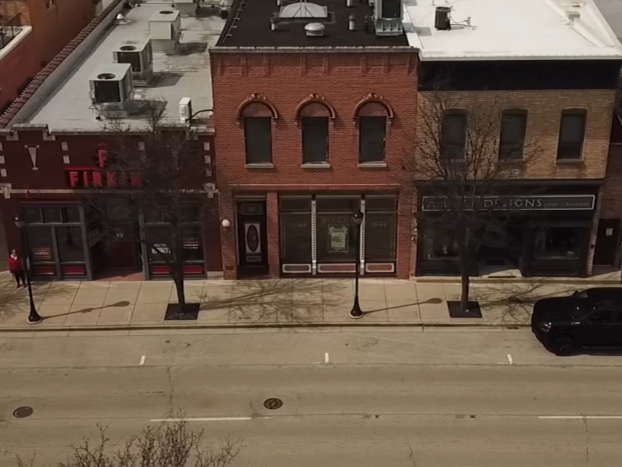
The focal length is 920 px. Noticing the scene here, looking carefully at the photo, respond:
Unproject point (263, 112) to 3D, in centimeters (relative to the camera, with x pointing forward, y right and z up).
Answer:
(3264, -167, 426)

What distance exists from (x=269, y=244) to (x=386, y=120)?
21.8 ft

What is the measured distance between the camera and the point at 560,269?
35.3m

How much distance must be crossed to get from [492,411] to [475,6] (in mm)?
18582

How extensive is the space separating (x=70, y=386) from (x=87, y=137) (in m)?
8.99

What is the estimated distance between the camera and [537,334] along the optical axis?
30942 mm

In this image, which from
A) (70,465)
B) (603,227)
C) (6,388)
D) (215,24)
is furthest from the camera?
(215,24)

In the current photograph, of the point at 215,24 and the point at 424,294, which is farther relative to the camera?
the point at 215,24

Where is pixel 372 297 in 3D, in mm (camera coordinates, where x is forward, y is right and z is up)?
(34369, 2307, -2380)

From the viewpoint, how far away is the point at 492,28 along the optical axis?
35.3m

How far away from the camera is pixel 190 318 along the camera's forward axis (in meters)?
33.1

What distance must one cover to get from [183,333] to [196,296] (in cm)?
248

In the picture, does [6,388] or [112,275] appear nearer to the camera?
[6,388]

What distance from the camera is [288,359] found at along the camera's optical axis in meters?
30.7

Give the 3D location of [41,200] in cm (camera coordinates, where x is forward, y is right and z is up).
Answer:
(3419, -984, 119)

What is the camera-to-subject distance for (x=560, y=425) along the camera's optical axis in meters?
27.0

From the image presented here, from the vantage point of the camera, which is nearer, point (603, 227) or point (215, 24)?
point (603, 227)

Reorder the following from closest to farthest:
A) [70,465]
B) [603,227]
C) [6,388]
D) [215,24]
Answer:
1. [70,465]
2. [6,388]
3. [603,227]
4. [215,24]

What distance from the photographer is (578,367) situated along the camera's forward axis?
2986 centimetres

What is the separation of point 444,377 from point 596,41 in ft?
44.0

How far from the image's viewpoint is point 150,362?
101 feet

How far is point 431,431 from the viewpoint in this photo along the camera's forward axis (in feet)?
88.1

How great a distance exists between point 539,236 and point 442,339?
6.25m
